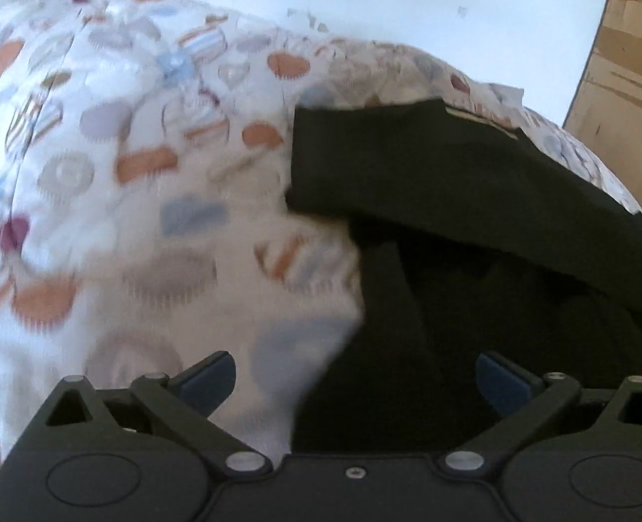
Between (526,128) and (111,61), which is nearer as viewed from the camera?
(111,61)

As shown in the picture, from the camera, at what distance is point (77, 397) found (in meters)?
0.079

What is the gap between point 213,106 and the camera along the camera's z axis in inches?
15.43

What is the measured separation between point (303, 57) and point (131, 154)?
293mm

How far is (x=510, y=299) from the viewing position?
0.788 feet

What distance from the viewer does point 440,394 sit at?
0.168 metres

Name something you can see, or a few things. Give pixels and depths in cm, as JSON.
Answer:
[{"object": "patterned bedspread", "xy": [102, 145], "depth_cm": 26.9}, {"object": "black garment", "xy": [477, 200], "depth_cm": 32.3}]

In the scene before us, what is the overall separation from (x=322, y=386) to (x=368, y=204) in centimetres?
16.6

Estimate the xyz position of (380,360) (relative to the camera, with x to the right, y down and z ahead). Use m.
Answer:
(0.029, 0.049, 0.177)

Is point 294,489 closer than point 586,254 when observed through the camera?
Yes

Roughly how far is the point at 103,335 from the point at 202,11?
0.532m

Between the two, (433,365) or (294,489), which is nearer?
(294,489)

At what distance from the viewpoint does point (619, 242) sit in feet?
1.170

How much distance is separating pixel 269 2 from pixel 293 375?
135.6 cm

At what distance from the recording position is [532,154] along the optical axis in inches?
18.25

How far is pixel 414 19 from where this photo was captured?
1.124 meters

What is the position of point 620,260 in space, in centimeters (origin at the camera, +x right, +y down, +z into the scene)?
(33.3, -0.2, 31.9)

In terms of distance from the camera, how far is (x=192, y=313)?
7.66 inches
